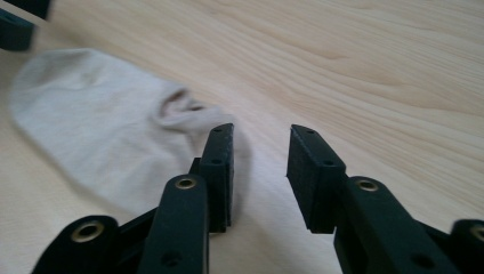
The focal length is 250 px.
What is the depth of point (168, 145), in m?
0.152
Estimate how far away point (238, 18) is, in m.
0.247
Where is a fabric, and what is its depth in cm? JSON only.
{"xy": [117, 122], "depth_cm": 16.0}
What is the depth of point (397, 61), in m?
0.214
